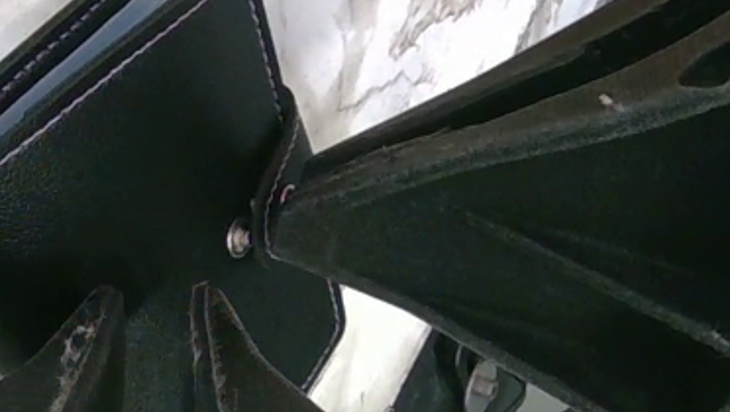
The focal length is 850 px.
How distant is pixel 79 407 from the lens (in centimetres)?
8.7

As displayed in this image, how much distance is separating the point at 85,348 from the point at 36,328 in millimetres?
35

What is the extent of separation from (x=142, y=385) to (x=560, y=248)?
8.0cm

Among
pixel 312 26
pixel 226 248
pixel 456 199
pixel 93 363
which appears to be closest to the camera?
pixel 93 363

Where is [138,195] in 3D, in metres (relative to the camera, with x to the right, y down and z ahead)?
(-0.040, -0.002, 0.146)

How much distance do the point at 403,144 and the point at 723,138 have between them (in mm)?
49

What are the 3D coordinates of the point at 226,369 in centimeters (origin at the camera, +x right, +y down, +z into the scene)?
(-1.7, 2.0, 10.1)

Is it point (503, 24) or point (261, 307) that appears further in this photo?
point (503, 24)

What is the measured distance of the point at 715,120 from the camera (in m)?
0.131

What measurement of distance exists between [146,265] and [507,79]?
7.2 cm

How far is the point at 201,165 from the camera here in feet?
0.519

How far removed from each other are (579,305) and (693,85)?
0.046m

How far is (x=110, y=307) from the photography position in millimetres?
126

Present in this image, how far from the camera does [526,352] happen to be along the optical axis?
0.156 m

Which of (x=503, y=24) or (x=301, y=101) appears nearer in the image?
(x=301, y=101)

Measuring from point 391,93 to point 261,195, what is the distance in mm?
101

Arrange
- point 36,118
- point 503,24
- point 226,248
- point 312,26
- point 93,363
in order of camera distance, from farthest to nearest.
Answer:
point 503,24
point 312,26
point 226,248
point 36,118
point 93,363

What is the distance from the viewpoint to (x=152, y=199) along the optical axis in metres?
0.149

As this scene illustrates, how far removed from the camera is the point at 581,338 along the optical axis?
156mm

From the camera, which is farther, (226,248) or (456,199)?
(226,248)

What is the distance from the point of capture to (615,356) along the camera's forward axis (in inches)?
6.11

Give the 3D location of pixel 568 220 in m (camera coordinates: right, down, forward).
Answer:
(0.032, 0.002, 0.146)

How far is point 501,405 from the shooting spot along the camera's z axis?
0.389 m
